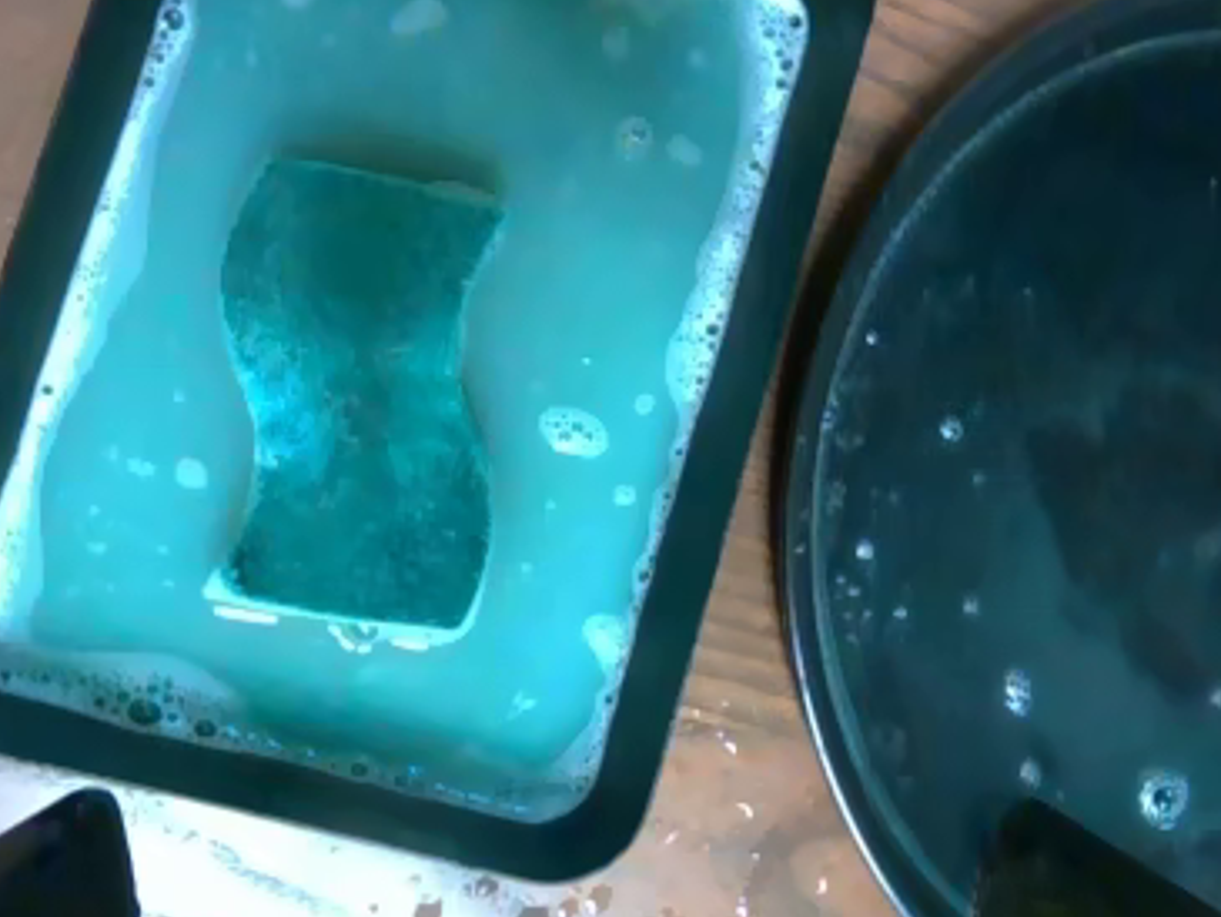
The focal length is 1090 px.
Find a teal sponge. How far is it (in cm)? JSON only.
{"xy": [356, 396], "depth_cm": 29.8}
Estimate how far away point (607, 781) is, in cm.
31.5
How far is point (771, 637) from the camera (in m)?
0.331
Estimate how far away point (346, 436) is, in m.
0.298
